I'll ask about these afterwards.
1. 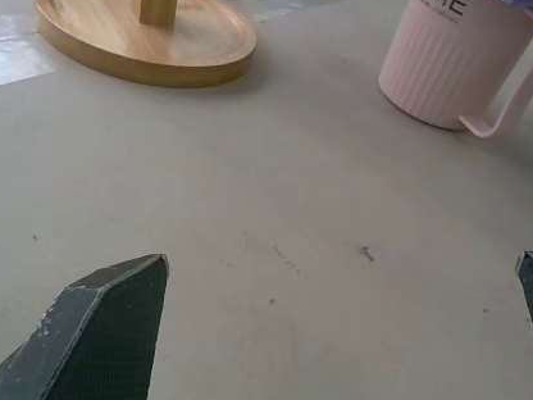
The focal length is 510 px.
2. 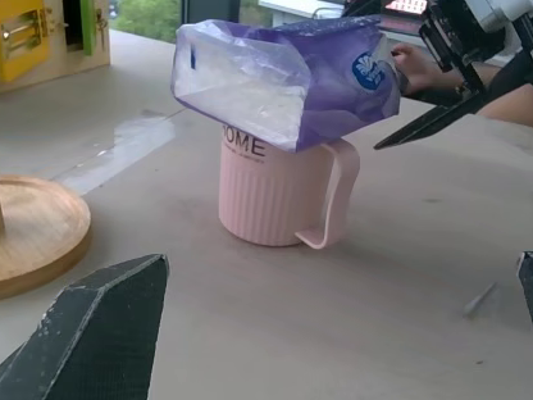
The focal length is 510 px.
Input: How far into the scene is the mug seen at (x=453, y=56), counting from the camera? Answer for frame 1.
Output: 28.6 cm or so.
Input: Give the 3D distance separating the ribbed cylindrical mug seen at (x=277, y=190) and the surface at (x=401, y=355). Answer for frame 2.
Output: That's roughly 12.4 cm.
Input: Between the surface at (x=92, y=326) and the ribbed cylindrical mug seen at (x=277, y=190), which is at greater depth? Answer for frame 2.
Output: It's the ribbed cylindrical mug seen at (x=277, y=190).
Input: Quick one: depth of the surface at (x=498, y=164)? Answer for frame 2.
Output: The camera is 51.9 cm from the surface at (x=498, y=164).
